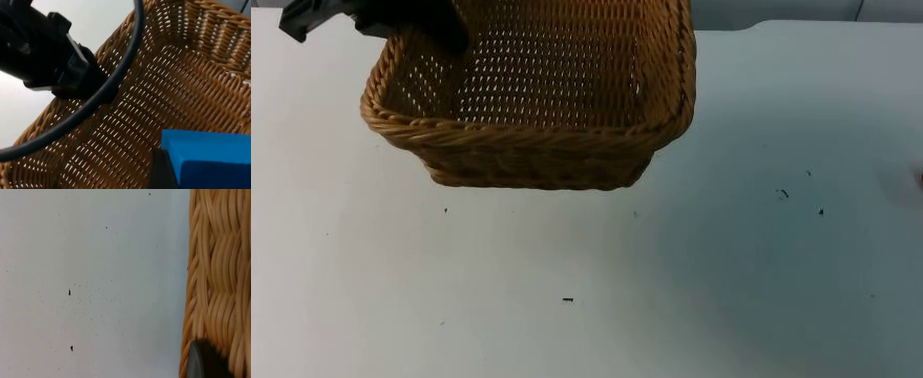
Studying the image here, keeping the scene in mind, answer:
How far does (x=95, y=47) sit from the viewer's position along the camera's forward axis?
0.44m

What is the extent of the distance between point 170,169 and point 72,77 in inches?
5.16

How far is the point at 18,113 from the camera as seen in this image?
40.1 cm

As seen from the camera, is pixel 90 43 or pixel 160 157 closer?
pixel 160 157

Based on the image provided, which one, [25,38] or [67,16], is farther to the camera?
[67,16]

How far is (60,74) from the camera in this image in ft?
0.65

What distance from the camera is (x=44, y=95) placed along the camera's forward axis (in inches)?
16.08

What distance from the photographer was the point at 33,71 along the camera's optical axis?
0.604 ft

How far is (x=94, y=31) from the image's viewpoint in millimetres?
449

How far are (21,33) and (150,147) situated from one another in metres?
0.20

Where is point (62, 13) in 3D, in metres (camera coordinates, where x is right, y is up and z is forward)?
(-0.121, 0.170, 0.468)

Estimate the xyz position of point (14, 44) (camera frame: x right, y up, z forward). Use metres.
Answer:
(-0.079, 0.041, 0.173)

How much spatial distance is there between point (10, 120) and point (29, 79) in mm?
248

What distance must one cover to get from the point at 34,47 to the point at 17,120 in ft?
0.82

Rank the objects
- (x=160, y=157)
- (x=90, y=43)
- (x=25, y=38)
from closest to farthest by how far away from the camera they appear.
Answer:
(x=160, y=157)
(x=25, y=38)
(x=90, y=43)

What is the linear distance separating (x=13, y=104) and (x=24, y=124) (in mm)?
43

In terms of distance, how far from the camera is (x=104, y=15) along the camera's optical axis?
1.511ft

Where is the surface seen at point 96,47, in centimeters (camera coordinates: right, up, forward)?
(-5.1, 9.9, 43.6)

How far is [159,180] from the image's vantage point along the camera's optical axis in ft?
0.28

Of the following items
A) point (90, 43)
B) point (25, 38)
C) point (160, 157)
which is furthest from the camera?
point (90, 43)

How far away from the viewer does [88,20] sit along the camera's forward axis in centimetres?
45.9
